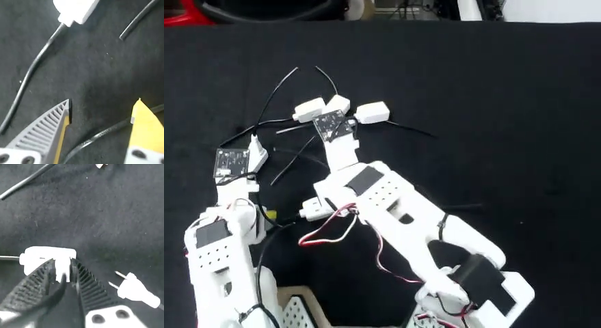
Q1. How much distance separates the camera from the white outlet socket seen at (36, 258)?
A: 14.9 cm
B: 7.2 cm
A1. A

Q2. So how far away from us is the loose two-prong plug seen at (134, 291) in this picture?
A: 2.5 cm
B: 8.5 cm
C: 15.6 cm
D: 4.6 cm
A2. C

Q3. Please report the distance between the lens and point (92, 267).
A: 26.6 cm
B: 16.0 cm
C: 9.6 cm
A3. B

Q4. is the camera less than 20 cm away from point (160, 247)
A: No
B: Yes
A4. B

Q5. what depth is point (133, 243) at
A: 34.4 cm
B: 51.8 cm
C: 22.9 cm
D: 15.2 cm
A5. D

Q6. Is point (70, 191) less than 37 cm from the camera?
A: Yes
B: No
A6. A

